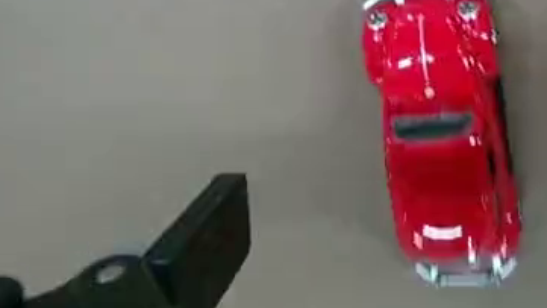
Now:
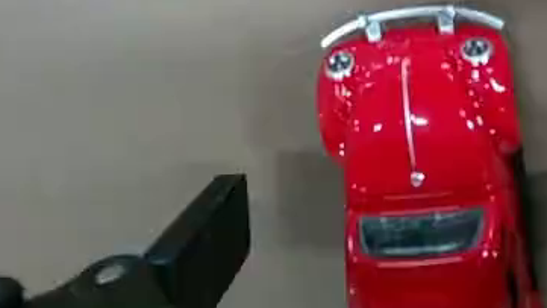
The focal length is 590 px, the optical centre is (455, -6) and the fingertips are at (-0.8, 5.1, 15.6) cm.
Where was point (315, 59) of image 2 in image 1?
[359, 15]
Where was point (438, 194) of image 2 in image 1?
[442, 104]
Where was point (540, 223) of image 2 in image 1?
[518, 122]
